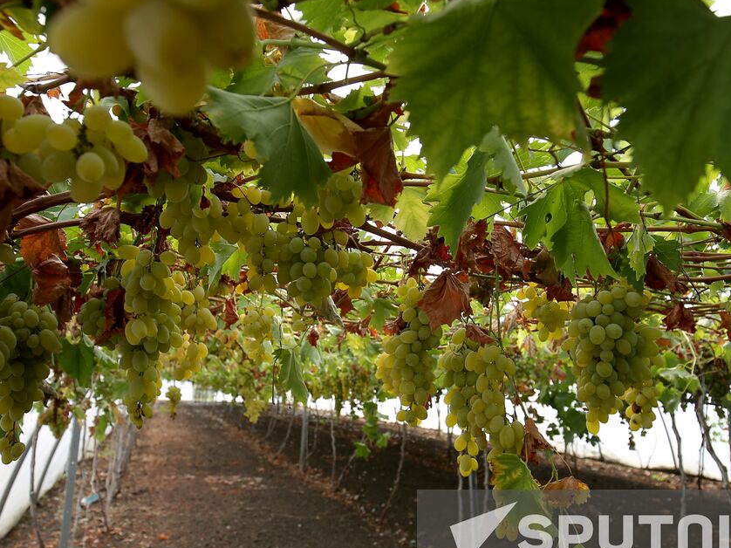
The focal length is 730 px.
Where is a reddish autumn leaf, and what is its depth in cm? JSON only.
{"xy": [379, 166], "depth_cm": 67.4}
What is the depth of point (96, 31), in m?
0.241
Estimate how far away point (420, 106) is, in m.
0.416
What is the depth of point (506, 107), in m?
0.402
